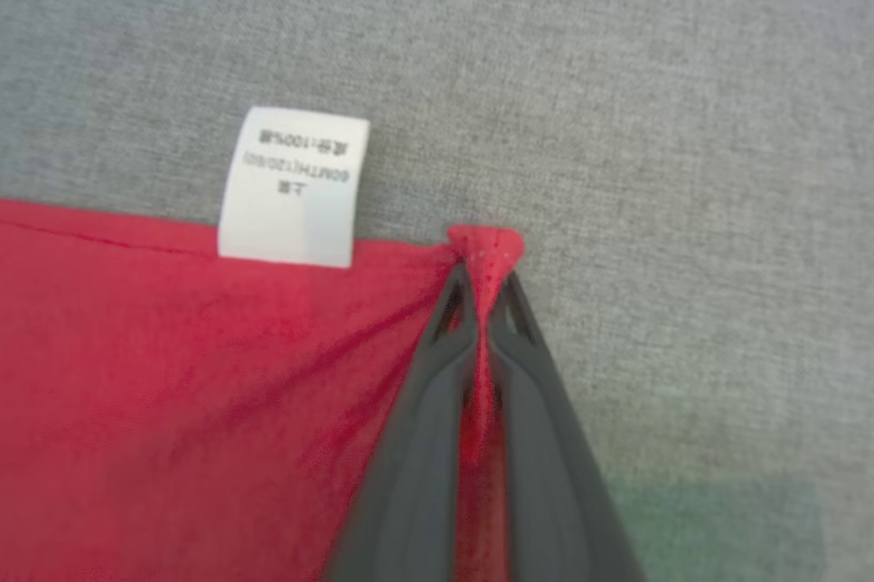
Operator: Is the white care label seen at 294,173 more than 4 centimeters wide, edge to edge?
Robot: No
